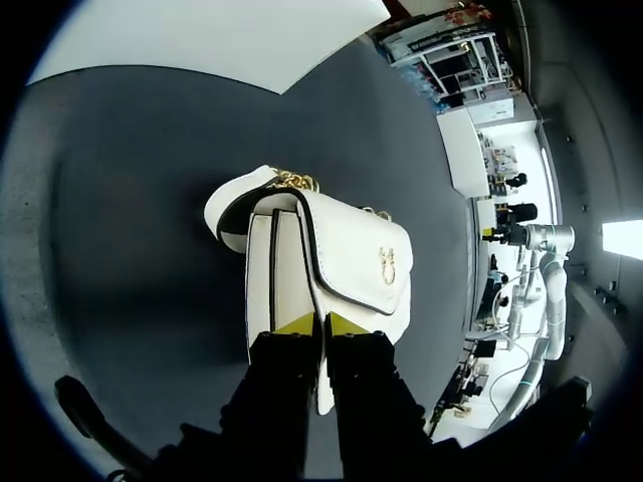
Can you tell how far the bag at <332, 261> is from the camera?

About 4.6 in.

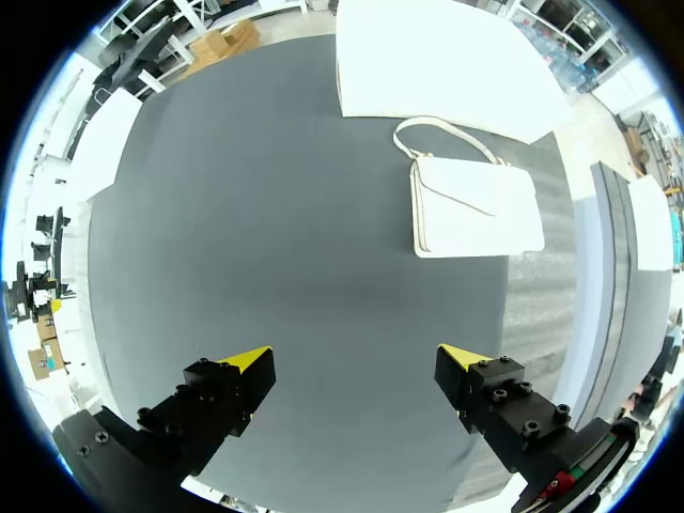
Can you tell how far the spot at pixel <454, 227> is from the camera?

About 9.8 in.

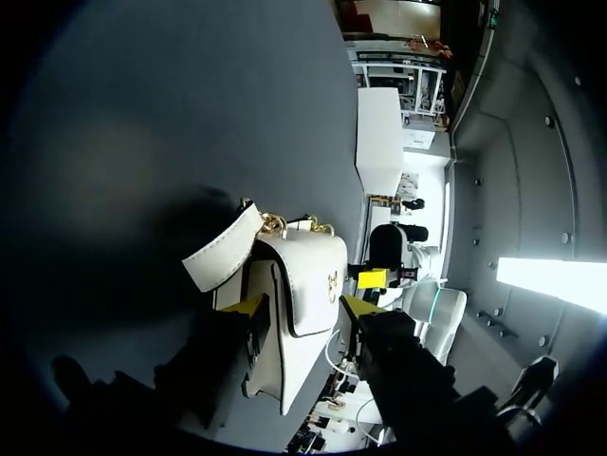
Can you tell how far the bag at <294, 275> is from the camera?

About 5.0 in.

